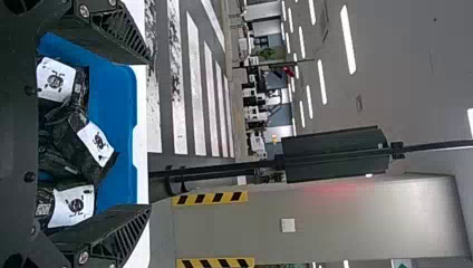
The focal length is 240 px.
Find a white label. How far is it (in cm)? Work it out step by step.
Position in the image: (90, 135)
Endpoints: (85, 127), (108, 159)
Span in the image = sqrt((108 - 85)^2 + (159 - 127)^2) = 39 px
Actual span ≈ 6.0 cm
Depth = focal length * actual span / span in the image = 240 * 6.0 / 39 = 36.9 cm
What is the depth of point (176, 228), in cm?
249.6
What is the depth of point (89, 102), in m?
0.473
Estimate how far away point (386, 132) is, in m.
3.411
